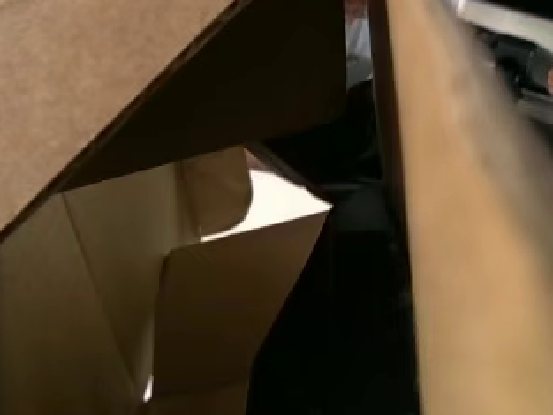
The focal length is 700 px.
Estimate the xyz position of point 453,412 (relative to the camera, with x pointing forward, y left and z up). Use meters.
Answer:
(0.047, -0.012, -0.014)

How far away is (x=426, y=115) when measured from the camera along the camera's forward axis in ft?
0.170

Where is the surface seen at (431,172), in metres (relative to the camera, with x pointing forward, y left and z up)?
(0.051, -0.012, 0.003)

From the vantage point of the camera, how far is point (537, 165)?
0.048m

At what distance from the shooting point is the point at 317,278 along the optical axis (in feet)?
0.234

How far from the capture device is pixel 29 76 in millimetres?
55

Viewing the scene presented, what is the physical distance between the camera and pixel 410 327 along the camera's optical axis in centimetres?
6.4

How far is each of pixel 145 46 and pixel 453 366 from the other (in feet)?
0.105

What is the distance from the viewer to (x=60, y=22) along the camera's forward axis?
0.053 m

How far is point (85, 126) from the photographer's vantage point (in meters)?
0.054

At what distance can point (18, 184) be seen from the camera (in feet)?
0.188

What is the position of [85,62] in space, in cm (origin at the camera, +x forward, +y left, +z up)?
(5.3, 1.4, 1.1)

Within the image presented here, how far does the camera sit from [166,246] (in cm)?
14.7
